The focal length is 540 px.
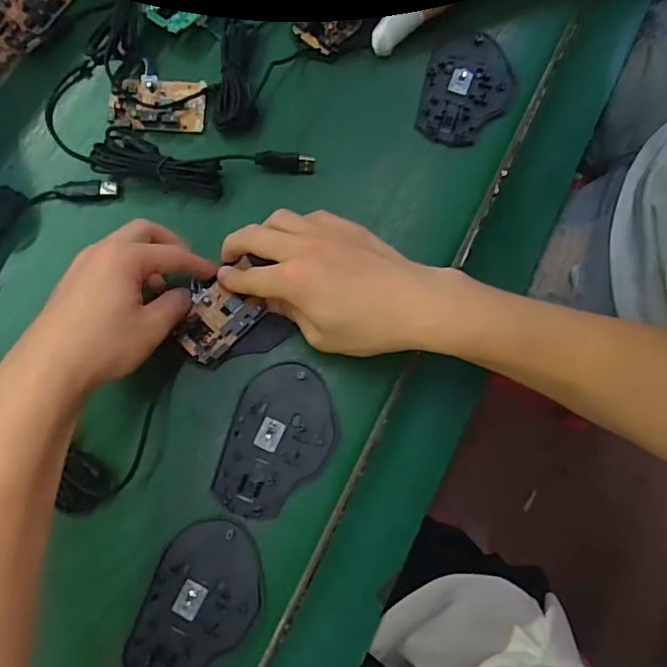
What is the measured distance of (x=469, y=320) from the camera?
327 millimetres

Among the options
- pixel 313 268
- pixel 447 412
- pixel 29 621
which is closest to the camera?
pixel 29 621

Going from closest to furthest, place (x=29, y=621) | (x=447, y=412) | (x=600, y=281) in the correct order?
(x=29, y=621)
(x=447, y=412)
(x=600, y=281)

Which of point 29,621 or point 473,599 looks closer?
point 29,621

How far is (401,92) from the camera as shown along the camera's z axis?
0.467 m

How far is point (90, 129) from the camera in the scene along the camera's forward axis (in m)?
0.452

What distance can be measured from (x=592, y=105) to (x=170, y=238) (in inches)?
14.20

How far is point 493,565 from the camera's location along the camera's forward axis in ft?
1.766

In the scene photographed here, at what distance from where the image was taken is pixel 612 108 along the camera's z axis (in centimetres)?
67.4

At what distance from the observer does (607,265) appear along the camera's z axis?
0.592 meters

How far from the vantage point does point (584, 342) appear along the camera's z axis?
0.325m

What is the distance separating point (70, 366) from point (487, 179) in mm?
344

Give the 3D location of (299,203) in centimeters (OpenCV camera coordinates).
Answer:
(-2.8, -10.7, 44.4)

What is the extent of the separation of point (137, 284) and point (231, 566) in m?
0.198

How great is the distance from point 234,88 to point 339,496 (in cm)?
33.7

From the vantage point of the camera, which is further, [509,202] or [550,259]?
[550,259]

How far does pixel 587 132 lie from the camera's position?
44.8 cm

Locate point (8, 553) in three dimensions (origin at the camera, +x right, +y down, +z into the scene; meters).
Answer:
(-0.156, 0.106, 0.260)

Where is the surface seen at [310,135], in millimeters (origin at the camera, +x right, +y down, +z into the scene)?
(-19, -166, 454)

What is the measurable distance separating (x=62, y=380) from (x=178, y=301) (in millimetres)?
105

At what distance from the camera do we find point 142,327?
331 mm

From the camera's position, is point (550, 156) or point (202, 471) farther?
point (550, 156)

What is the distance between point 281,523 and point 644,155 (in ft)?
1.800
